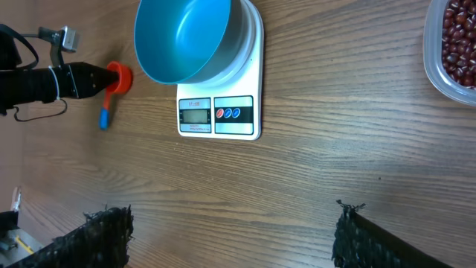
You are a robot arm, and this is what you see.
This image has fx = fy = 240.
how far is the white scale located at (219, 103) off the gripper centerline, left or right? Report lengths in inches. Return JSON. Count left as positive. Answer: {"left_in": 1.1}
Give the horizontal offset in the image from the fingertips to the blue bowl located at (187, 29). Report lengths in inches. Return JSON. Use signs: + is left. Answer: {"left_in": 3.1}
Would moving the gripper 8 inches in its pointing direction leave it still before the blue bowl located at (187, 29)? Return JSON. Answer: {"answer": true}
